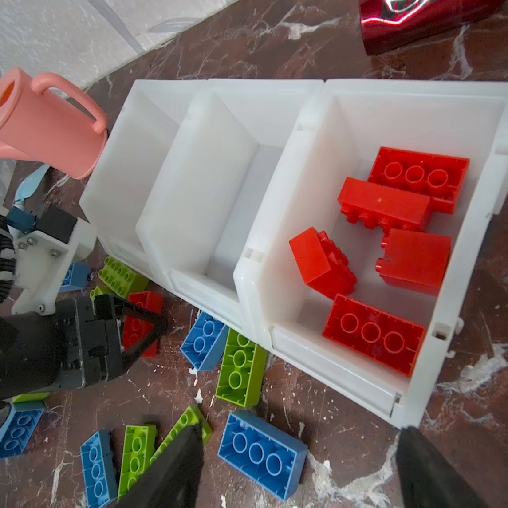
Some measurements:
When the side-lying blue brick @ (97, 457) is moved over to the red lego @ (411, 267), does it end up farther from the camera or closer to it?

closer

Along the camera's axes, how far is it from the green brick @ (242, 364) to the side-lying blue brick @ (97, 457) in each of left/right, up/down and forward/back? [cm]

left 16.1, then down 10.9, then forward 6.2

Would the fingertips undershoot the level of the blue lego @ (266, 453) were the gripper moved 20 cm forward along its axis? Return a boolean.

false

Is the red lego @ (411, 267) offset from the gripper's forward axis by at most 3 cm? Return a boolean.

false

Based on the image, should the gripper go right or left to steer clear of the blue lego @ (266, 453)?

right

